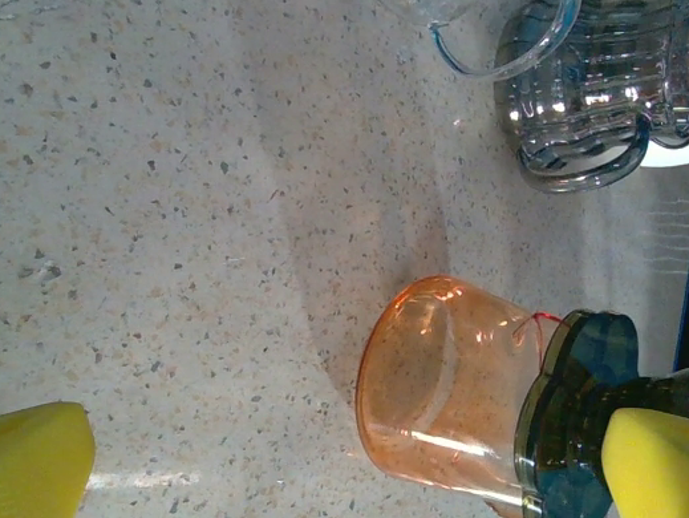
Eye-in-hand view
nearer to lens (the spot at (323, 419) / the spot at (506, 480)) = spot at (506, 480)
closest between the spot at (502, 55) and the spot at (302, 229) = spot at (302, 229)
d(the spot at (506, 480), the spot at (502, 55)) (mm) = 225
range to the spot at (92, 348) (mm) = 162
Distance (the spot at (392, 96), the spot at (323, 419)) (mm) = 156
